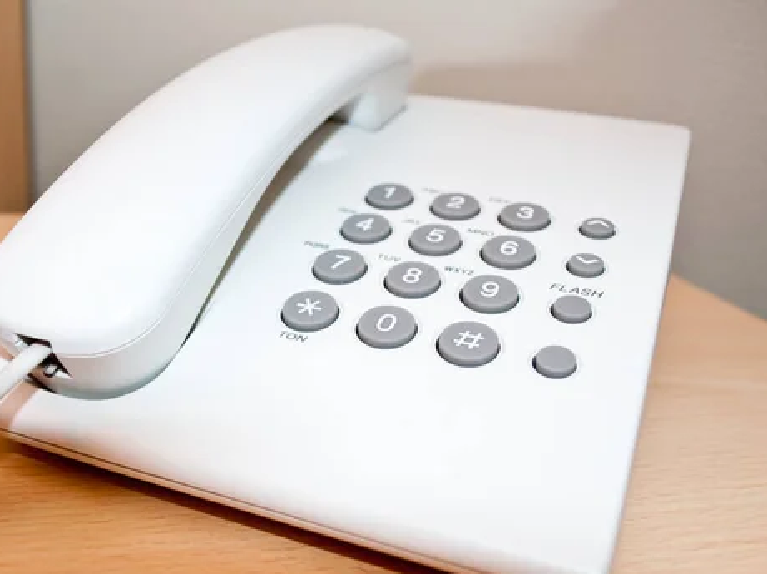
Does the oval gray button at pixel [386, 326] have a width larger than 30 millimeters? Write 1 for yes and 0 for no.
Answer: 0
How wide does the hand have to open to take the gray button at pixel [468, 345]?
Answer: 15 millimeters
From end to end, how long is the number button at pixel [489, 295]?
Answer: 14 millimeters
